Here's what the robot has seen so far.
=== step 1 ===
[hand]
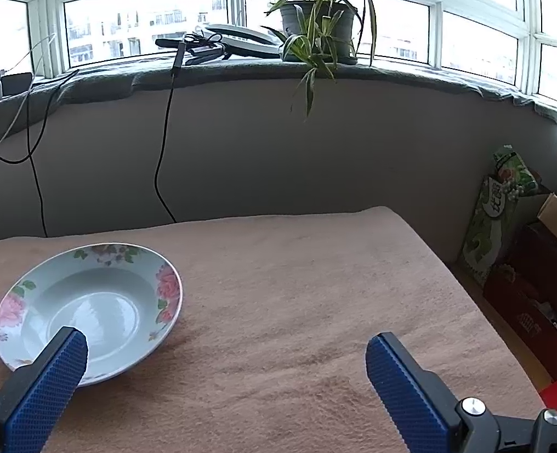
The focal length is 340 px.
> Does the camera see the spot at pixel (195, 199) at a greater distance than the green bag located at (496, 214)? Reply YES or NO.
NO
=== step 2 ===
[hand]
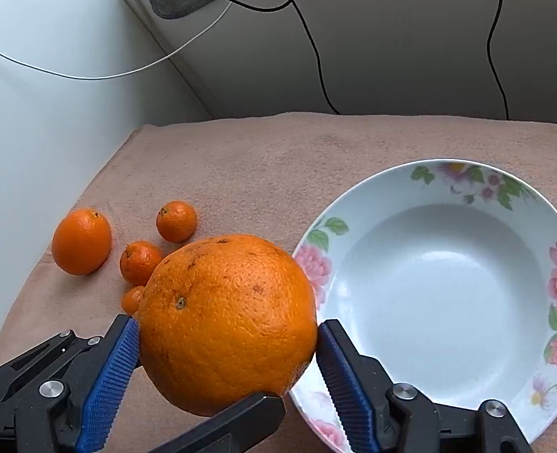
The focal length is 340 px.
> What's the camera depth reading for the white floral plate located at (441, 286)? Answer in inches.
7.2 in
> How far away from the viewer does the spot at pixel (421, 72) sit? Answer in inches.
14.0 in
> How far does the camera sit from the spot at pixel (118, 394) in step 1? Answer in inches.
8.1 in
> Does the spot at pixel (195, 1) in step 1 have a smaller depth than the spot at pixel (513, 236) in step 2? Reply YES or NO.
NO
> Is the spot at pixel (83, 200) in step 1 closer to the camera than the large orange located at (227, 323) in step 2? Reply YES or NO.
NO
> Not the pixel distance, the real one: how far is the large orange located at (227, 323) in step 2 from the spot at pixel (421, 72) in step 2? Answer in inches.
15.2 in
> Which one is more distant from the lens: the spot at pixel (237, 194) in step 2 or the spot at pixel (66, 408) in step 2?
The spot at pixel (237, 194) in step 2
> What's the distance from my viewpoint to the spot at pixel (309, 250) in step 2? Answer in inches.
8.0 in
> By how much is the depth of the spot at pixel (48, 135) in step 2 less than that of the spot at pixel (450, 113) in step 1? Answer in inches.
8.9 in
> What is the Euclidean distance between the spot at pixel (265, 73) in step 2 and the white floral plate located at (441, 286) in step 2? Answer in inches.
15.8 in
